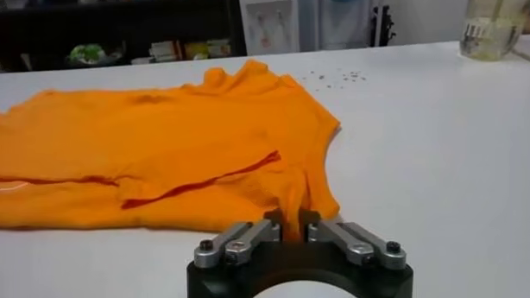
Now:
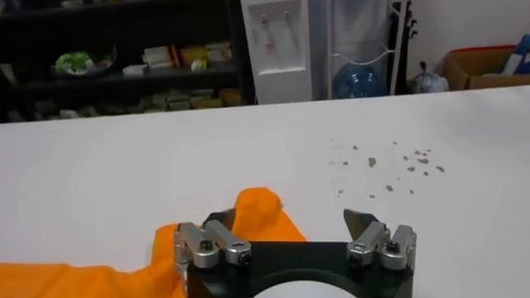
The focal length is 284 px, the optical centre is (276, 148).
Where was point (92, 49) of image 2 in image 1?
[103, 44]
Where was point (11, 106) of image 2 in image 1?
hidden
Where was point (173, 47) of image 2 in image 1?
[177, 43]
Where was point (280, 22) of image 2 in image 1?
[273, 20]
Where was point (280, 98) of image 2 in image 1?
hidden
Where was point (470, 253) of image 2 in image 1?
[365, 106]
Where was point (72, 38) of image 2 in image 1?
[85, 32]
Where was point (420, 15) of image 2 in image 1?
[398, 19]
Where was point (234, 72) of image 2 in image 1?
hidden
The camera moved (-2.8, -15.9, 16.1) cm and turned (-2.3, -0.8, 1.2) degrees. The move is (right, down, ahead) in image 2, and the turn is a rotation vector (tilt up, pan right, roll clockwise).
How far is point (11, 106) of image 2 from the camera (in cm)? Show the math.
Same point in image 1: hidden, so can't triangulate
Estimated depth ~ 206.5 cm
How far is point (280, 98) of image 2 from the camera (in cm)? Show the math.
Same point in image 1: hidden, so can't triangulate
Estimated depth ~ 154.1 cm
